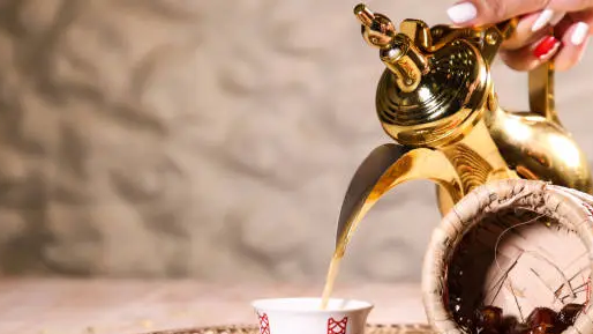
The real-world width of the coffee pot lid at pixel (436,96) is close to 0.072 m.
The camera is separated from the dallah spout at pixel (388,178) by 0.898 m.
